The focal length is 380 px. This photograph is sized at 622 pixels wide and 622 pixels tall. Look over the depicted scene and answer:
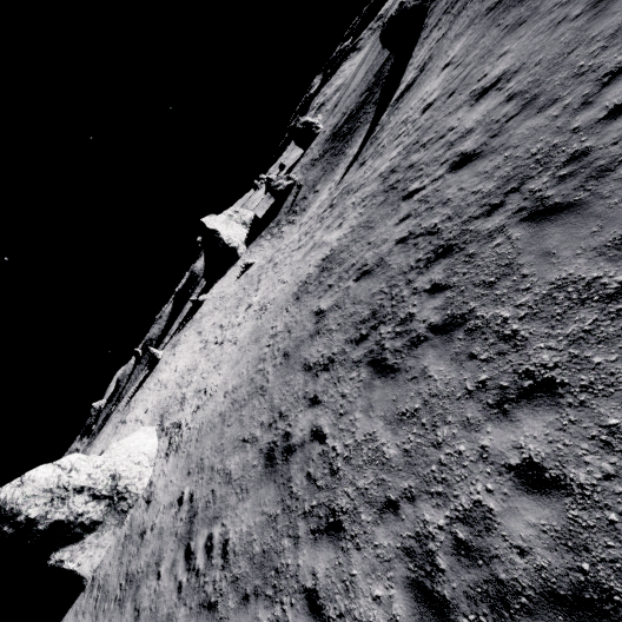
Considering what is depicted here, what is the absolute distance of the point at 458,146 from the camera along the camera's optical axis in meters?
10.5

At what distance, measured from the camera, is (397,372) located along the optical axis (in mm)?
7431

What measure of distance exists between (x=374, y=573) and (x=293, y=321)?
10149 millimetres

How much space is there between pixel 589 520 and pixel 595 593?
571 mm

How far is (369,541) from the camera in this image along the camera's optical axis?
592cm

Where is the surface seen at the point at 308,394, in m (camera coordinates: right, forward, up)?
(-0.07, 10.21, -2.17)

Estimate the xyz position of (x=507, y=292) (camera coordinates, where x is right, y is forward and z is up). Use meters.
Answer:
(3.14, 6.04, 0.31)

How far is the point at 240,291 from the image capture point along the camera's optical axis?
3762 cm

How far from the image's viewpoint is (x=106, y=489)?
17.3 m

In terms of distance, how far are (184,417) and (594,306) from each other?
63.7 feet

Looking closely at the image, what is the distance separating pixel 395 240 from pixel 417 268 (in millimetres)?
2182

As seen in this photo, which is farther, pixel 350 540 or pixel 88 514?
pixel 88 514

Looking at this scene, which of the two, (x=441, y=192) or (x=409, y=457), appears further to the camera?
(x=441, y=192)

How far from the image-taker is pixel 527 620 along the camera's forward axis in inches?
150

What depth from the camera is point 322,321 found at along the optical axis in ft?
40.2

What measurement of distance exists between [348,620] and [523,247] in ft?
20.2

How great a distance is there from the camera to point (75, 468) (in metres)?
16.8

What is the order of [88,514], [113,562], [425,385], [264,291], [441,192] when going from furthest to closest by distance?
[264,291], [88,514], [113,562], [441,192], [425,385]

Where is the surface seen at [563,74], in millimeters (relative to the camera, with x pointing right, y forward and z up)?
(5357, 7701, 5021)

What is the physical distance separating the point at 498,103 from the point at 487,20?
8254 mm

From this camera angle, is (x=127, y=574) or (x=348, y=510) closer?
(x=348, y=510)

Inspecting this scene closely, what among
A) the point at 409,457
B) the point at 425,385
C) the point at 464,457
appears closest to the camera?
the point at 464,457

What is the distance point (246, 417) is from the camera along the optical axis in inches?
516
